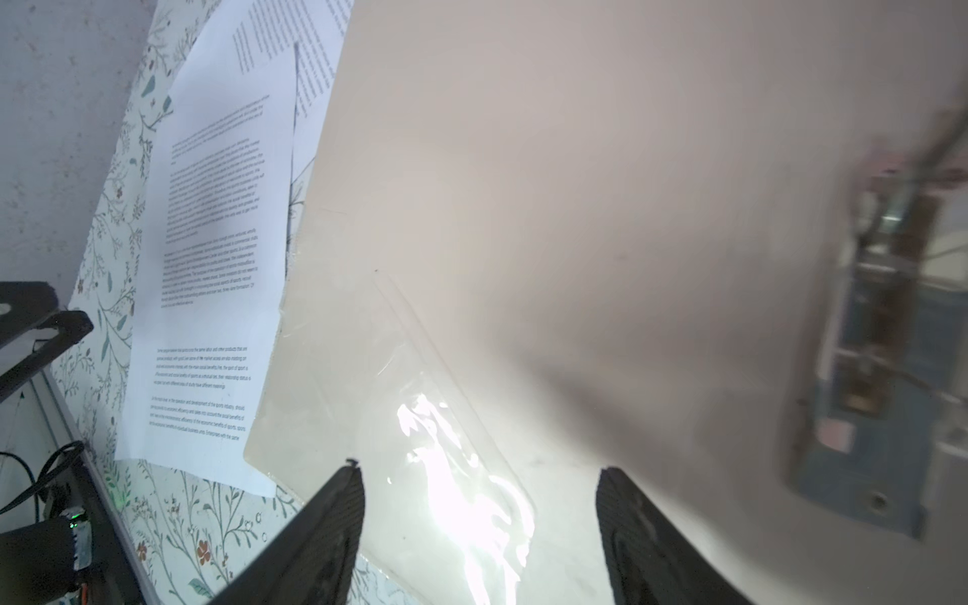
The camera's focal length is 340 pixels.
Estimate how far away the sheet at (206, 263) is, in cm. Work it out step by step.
True span ≈ 31.7 cm
Opposite edges: (195, 474), (217, 70)
Span in the image = √((217 - 195)² + (474 - 70)²) = 405 px
Distance from the camera = focal length · true span / span in the image = 340 · 31.7 / 405 = 26.6 cm
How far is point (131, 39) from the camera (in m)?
0.43
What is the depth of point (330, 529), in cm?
7.6
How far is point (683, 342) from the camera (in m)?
0.12
